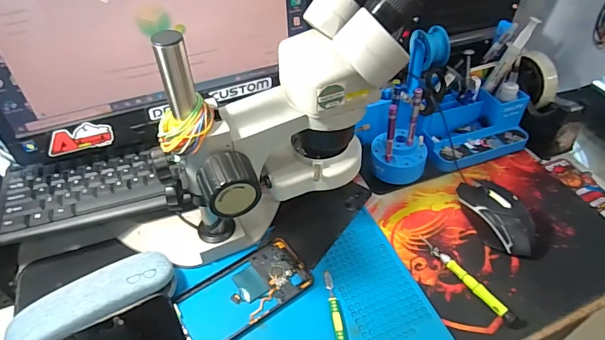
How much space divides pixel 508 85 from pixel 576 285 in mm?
279

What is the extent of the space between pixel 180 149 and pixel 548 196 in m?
0.48

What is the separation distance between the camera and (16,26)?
0.38 m

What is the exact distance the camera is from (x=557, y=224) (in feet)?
1.69

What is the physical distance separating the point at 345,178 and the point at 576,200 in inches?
13.13

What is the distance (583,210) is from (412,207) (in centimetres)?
22.2

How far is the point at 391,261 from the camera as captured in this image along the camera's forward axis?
483 millimetres

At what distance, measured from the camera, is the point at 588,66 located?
1.995 ft

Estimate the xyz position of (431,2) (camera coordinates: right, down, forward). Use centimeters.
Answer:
(18.1, -23.6, 57.4)

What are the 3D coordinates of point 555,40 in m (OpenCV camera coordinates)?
(0.396, -0.203, 0.639)

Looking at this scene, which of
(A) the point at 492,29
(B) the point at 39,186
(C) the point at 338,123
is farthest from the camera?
(A) the point at 492,29

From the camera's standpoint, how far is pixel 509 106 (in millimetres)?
577

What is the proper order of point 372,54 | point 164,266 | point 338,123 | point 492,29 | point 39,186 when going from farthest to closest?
point 492,29, point 39,186, point 164,266, point 338,123, point 372,54

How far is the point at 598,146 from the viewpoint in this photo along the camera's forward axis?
1722 mm

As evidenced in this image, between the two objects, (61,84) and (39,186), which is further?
(39,186)

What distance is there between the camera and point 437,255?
0.48m

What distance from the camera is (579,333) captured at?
1.00 metres

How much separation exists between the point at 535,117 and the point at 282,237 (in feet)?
1.34

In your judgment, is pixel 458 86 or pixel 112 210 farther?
pixel 458 86

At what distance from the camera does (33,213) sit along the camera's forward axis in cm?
45.8

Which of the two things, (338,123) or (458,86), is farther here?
(458,86)

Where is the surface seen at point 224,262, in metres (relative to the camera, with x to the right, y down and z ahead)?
(-0.092, 0.110, 0.481)

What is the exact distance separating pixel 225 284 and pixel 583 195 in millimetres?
488
